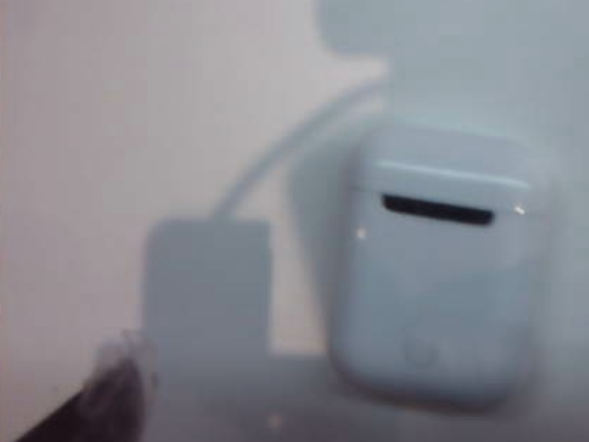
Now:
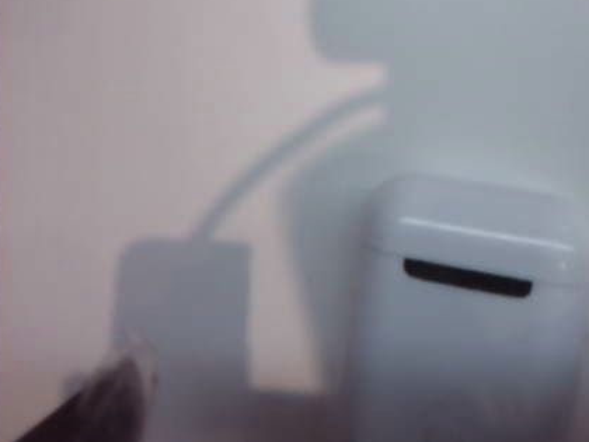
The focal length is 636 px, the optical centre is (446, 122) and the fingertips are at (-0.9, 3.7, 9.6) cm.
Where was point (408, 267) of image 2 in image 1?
[387, 202]
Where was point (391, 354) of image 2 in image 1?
[373, 279]
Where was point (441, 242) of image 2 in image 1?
[414, 179]
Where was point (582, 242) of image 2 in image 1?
[538, 179]
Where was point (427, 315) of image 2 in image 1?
[403, 243]
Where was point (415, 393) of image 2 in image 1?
[395, 312]
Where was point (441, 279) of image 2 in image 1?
[415, 212]
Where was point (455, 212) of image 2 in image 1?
[426, 154]
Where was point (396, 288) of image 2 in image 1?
[376, 221]
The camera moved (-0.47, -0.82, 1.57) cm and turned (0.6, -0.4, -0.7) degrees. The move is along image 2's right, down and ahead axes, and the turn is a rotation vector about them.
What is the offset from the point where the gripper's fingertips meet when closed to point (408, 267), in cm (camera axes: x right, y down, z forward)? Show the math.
In image 1: (387, 202)
Lens distortion: small
Corrected for the turn = (387, 202) rotated by (-0.6, 0.4, 0.7) degrees = (390, 208)
Parallax in y = 208 - 267 = -59 px
Pixels from centre = 208 - 122 = 86 px
Depth = (focal length × move down - pixels from centre × move ahead) / parallax = (636 × (-0.82) - 86 × 1.57) / (-59) = (-521.52 - 135.02) / (-59) = -656.54 / (-59) = 11.1 cm
Right of the camera = (x - centre x) × depth / focal length = (408 - 446) × 11.1 / 636 = -0.7 cm
Down from the camera = (y - centre y) × depth / focal length = (267 - 122) × 11.1 / 636 = 2.5 cm
Offset = (right, down, depth) - fingertips = (-0.7, 2.5, 11.1) - (-0.9, 3.7, 9.6) = (0.2, -1.2, 1.5) cm
Between the fingers? no
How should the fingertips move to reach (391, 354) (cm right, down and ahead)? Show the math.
In image 1: (373, 279)
Lens distortion: small
Corrected for the turn = (373, 279) rotated by (-0.6, 0.4, 0.7) degrees = (375, 285)
Parallax in y = 285 - 354 = -69 px
Pixels from centre = 285 - 122 = 163 px
Depth = (focal length × move down - pixels from centre × move ahead) / parallax = (636 × (-0.82) - 163 × 1.57) / (-69) = (-521.52 - 255.91) / (-69) = -777.43 / (-69) = 11.3 cm
Right of the camera = (x - centre x) × depth / focal length = (391 - 446) × 11.3 / 636 = -1.0 cm
Down from the camera = (y - centre y) × depth / focal length = (354 - 122) × 11.3 / 636 = 4.1 cm
Offset = (right, down, depth) - fingertips = (-1.0, 4.1, 11.3) - (-0.9, 3.7, 9.6) = (-0.1, 0.4, 1.7) cm
Between the fingers? maybe
